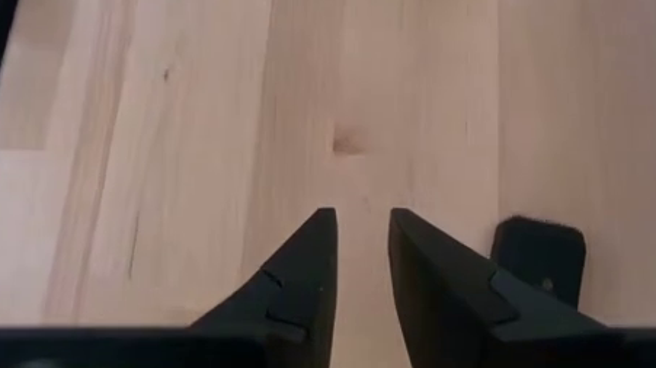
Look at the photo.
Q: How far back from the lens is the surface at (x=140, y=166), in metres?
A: 0.29 m
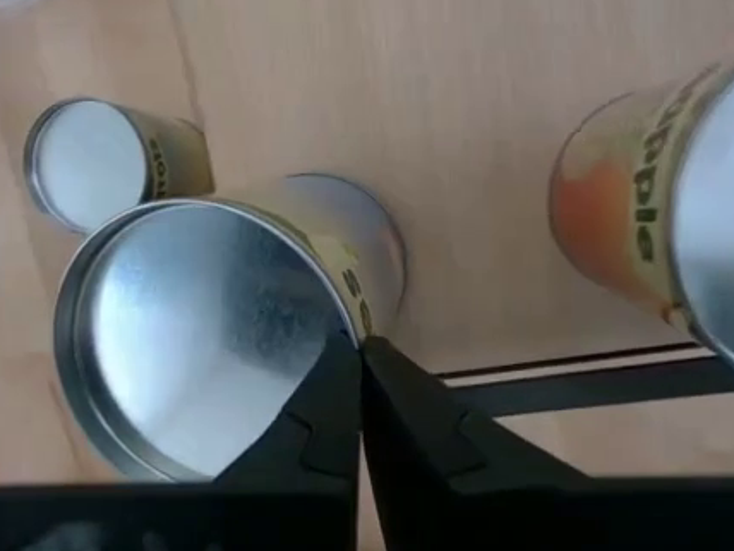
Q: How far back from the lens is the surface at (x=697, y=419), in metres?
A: 0.35 m
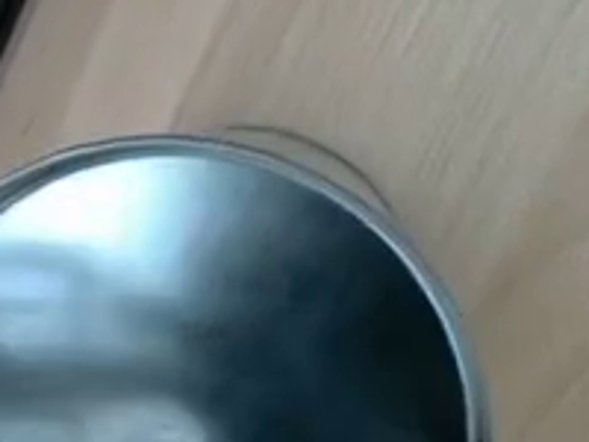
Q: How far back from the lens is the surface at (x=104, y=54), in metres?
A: 0.38 m
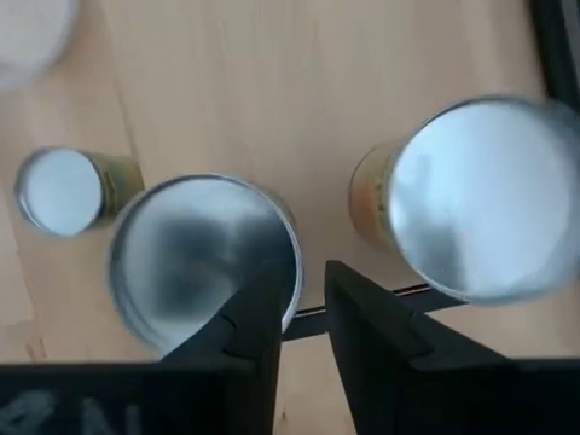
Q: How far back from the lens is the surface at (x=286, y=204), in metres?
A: 0.22 m
